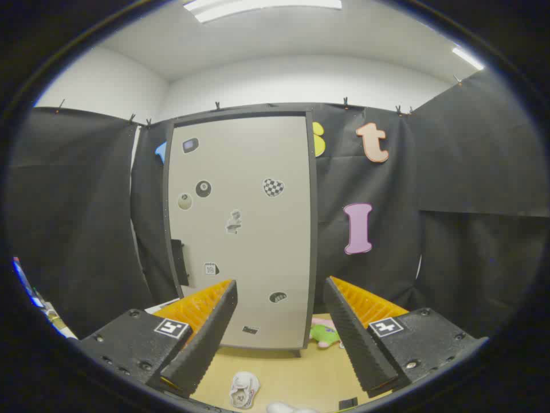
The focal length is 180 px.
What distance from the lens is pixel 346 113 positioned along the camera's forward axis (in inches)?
34.96

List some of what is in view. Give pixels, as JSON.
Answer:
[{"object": "green-and-pink plush toy", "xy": [326, 334]}, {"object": "cabinet", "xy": [241, 229]}, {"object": "floor", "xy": [298, 376]}, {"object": "black cloth wall", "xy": [75, 229]}]

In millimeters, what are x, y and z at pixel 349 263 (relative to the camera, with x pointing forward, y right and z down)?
(902, 406, 350)

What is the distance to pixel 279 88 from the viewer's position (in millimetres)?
1047

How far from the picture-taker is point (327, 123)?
0.886m

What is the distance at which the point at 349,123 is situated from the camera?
0.888m

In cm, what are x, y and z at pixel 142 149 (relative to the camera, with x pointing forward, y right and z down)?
(92.7, -87.6, -43.1)

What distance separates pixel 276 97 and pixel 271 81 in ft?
0.720

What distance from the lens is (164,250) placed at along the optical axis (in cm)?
90.4

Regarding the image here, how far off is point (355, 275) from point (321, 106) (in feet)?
3.656

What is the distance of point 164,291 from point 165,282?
0.082 metres

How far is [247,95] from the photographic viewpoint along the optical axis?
108.8 centimetres

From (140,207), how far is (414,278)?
5.809 ft

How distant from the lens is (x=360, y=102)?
3.120 ft

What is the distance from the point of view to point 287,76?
104.3cm
